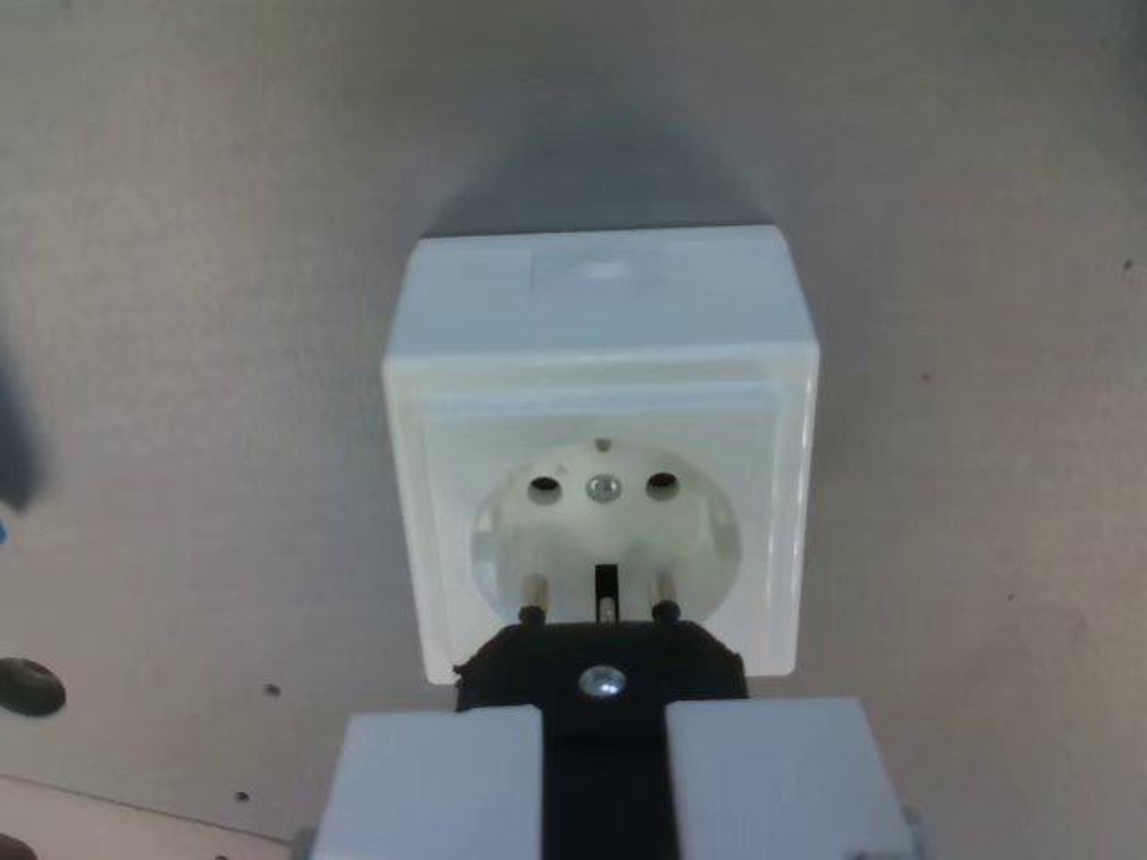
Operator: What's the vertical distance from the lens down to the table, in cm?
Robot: 17.9 cm
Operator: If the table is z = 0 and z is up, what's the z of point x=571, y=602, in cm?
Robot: 3.9 cm
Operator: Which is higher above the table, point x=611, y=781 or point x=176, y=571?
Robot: point x=611, y=781
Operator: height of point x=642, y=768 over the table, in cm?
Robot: 10.4 cm
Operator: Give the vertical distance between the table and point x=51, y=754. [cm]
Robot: 0.0 cm
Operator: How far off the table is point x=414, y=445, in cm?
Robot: 4.9 cm
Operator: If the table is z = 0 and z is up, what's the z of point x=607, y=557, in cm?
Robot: 3.4 cm
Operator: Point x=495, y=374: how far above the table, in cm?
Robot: 4.7 cm
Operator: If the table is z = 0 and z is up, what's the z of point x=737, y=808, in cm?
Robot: 11.1 cm
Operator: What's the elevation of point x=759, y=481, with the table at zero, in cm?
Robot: 4.8 cm
